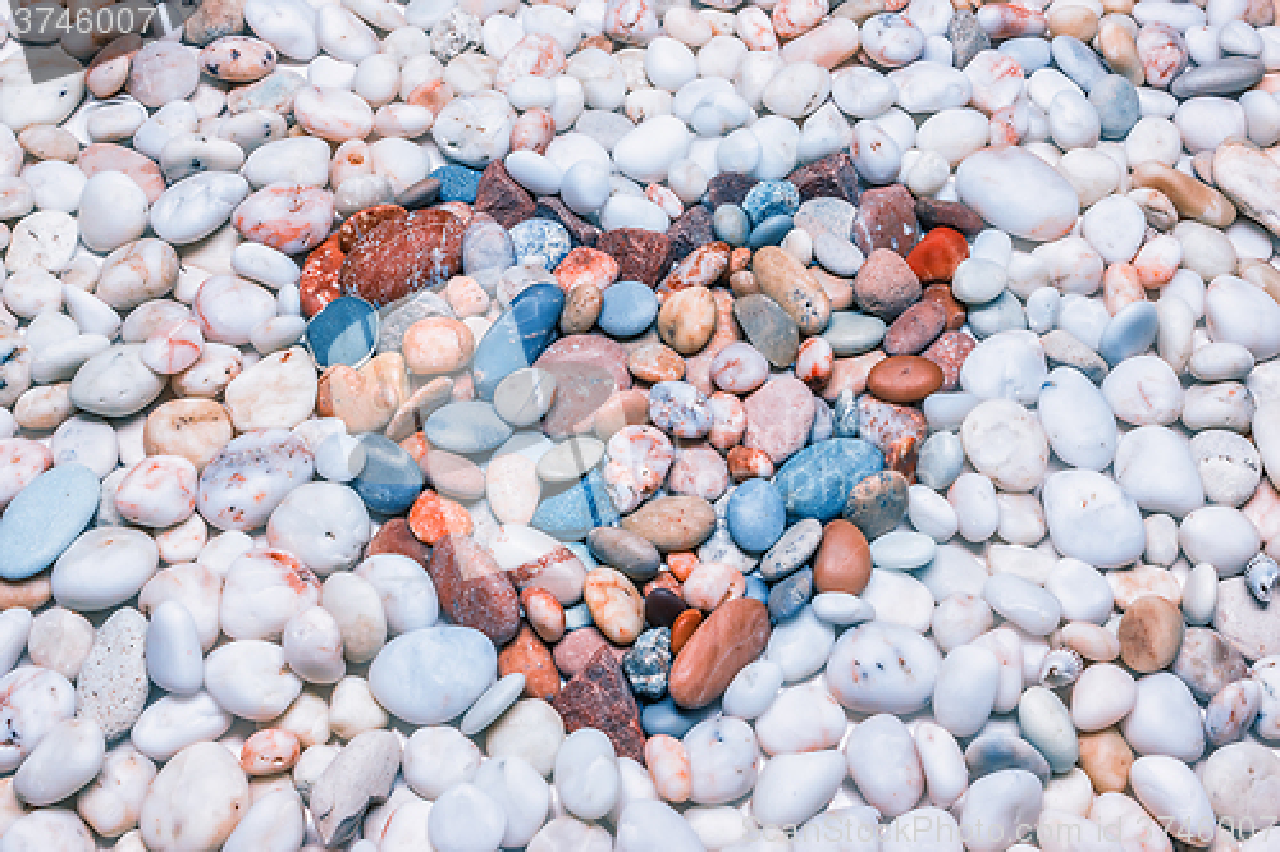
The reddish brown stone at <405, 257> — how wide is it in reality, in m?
About 0.023 meters, judging by the image.
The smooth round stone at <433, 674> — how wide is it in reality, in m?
About 0.031 meters, judging by the image.
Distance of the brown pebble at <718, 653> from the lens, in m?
Around 0.259 meters.
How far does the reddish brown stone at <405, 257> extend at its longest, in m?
That's around 0.040 meters.
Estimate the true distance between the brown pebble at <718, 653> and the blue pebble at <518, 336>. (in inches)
roughly 4.2 inches
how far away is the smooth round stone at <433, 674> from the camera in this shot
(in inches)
Maybe 10.1 inches.
